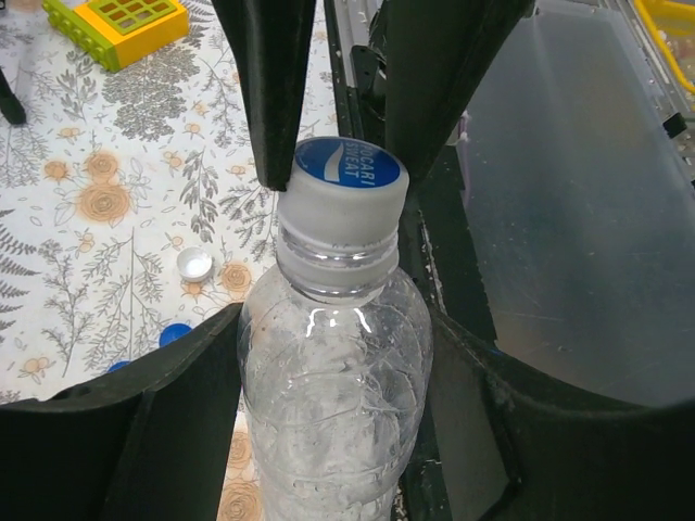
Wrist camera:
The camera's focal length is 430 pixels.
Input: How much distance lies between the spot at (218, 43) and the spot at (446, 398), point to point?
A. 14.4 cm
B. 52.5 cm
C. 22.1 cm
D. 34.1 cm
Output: B
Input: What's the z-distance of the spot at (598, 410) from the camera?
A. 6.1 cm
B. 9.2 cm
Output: A
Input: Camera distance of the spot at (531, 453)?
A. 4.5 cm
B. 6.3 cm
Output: B
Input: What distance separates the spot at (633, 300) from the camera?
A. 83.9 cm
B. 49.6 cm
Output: B
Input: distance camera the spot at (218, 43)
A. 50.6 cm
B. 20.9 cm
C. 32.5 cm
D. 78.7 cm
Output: A
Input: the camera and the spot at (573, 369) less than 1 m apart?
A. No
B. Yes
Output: B
